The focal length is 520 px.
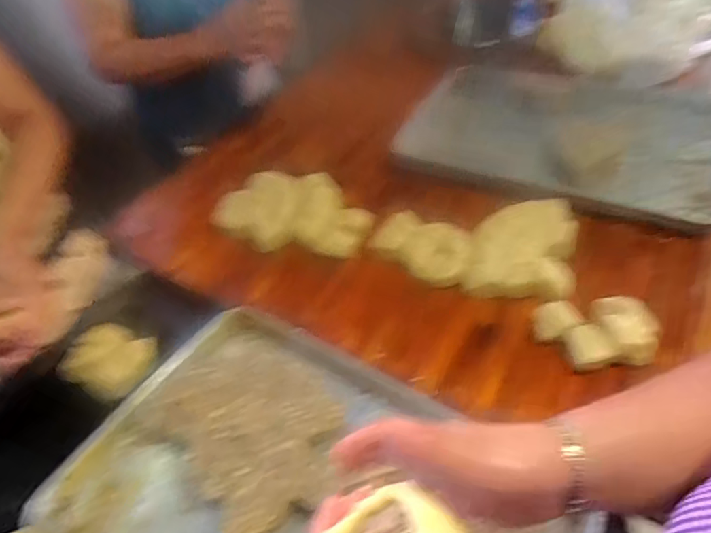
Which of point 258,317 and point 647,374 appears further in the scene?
point 258,317

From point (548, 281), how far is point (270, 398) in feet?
1.501

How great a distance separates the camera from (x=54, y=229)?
0.828 m

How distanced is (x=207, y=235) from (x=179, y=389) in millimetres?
352

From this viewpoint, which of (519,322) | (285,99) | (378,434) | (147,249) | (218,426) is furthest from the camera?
(285,99)

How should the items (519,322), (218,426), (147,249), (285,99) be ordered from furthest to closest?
(285,99), (147,249), (519,322), (218,426)

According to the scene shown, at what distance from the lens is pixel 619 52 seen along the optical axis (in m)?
1.179

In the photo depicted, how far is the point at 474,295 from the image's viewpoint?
2.716 feet

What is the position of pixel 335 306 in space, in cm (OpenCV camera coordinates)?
(-3.3, 6.6, 85.0)

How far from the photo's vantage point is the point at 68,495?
683 mm

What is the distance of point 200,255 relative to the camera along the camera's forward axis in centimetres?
101.6

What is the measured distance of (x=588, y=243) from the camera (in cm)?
90.9

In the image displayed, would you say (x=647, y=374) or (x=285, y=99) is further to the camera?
(x=285, y=99)

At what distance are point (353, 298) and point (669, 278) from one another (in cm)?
49.6

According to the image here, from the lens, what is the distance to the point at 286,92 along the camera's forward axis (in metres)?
1.569

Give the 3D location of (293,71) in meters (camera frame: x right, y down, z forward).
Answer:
(-0.178, -0.557, 1.479)

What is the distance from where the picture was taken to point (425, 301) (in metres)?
0.847

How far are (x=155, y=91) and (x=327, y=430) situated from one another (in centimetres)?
82.0

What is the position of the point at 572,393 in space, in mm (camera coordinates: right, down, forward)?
(298, 175, 709)

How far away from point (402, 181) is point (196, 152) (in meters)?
0.490

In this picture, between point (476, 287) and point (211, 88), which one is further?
point (211, 88)

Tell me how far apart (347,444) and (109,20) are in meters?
0.992

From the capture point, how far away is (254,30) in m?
1.139
